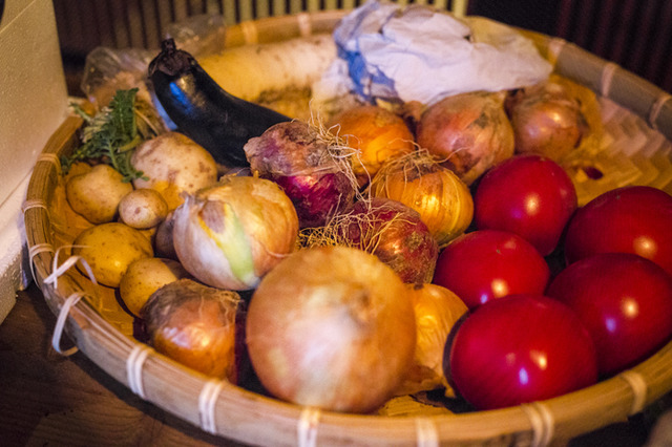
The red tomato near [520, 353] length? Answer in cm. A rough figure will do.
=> 8 cm
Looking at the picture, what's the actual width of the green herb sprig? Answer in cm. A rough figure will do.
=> 7 cm
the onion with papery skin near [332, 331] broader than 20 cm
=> no
